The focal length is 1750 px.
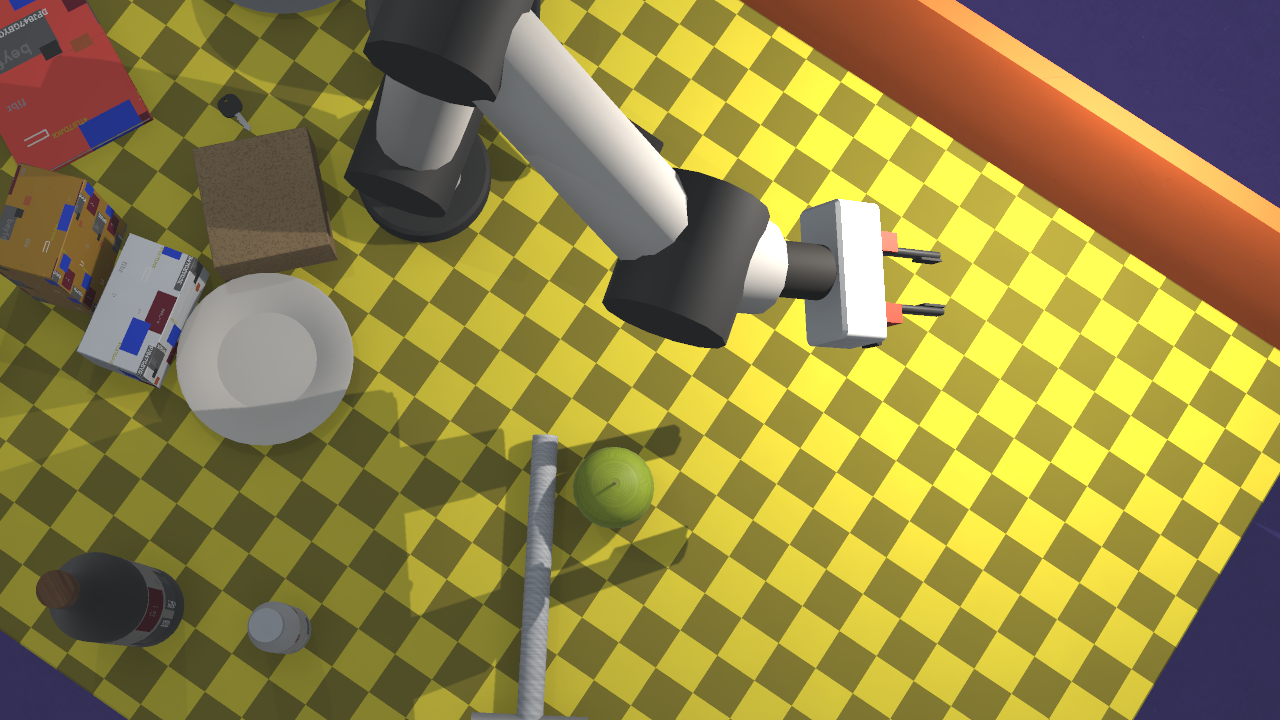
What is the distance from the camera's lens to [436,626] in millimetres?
1681

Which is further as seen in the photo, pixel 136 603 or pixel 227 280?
pixel 227 280

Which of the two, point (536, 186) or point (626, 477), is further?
point (536, 186)

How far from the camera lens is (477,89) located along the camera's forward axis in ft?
4.091

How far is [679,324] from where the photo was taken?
1.340 m

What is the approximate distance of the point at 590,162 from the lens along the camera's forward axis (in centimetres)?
128.4

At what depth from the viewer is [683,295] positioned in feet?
4.297

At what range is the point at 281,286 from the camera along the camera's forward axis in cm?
172.2

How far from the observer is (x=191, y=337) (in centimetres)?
170.8

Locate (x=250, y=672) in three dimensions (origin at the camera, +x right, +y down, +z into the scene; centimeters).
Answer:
(-37.1, 29.8, 166.5)

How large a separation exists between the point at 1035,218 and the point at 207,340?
0.840 metres

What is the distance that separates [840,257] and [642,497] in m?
0.352

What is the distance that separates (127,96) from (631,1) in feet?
1.703

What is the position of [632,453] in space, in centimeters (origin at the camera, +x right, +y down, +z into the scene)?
(-0.7, 8.9, 166.9)

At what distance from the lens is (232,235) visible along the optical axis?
167.7 centimetres

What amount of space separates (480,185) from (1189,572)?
31.37 inches

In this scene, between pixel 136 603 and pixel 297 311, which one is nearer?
pixel 136 603
